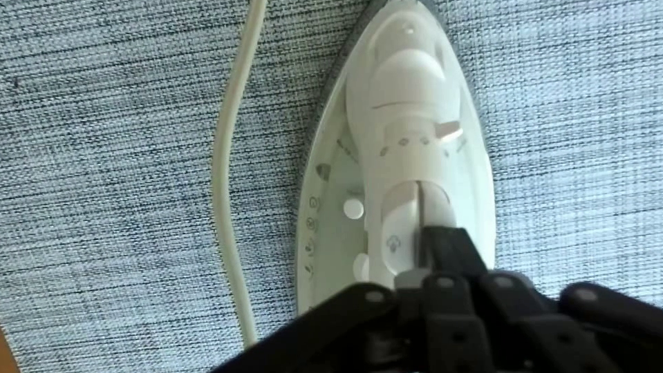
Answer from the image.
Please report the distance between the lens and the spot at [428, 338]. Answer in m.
That's 0.10 m.

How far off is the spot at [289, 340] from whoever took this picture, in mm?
Approximately 104 mm.

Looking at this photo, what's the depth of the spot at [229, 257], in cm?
31 cm from the camera.

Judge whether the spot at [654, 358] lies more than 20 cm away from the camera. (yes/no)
no

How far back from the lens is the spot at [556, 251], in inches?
Around 11 in.

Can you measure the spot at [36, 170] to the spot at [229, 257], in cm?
About 12 cm apart.

